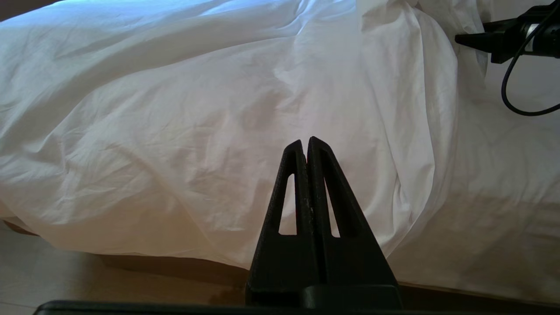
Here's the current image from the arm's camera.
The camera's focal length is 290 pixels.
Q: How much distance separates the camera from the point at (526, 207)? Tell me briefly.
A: I'd say 0.391 meters.
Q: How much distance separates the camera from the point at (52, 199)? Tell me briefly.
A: I'd say 0.364 meters.
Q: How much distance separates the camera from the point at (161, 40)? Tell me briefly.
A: I'd say 0.497 meters.
